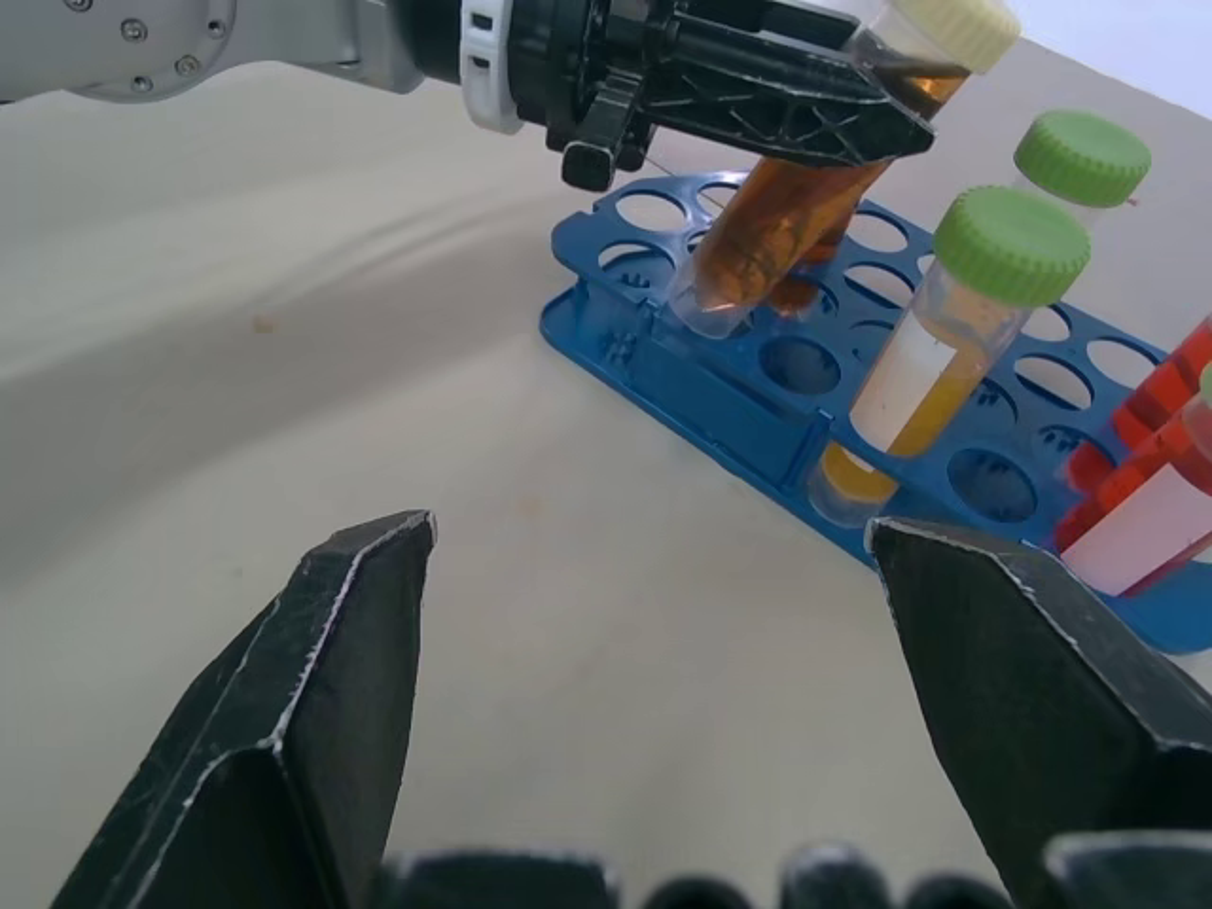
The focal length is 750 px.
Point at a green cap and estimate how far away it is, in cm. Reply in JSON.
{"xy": [1008, 245], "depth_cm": 17.5}
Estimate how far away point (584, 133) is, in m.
0.20
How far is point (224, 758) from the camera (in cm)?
5.7
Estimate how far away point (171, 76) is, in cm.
19.0
